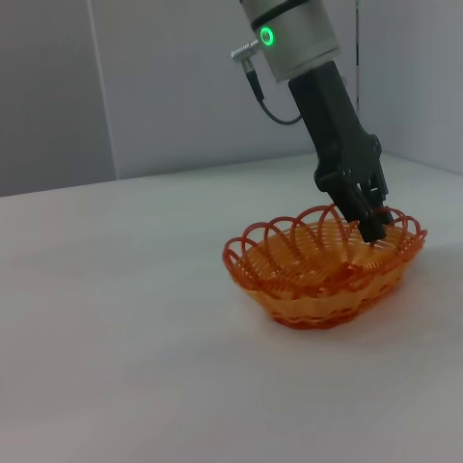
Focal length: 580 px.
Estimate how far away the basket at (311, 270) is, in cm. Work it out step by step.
Physical span ≈ 14.0 cm
Edges: (244, 289), (424, 239)
Span in pixels = √((424 − 244)² + (289 − 239)²) = 187 px
Distance = focal length × physical span ÷ span in pixels = 580 × 14.0 ÷ 187 = 43.4 cm
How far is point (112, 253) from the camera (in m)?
0.559
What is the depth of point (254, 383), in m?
0.342
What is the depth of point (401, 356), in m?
0.364
